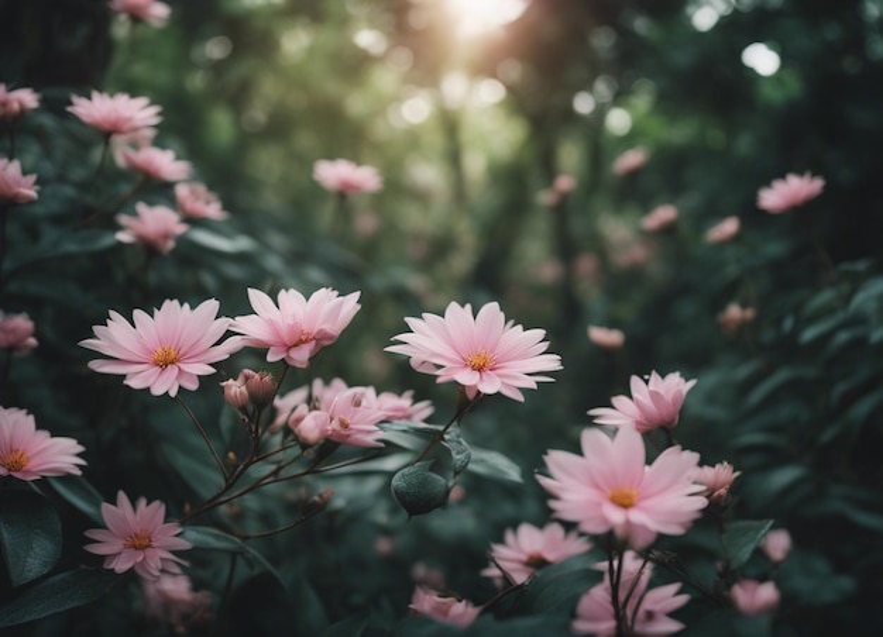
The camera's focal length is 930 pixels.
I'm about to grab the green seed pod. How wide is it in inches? Around 0.8 inches across.
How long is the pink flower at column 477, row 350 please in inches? Maybe 2.5 inches.
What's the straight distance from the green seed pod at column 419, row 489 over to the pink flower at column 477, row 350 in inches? That's roughly 2.3 inches.
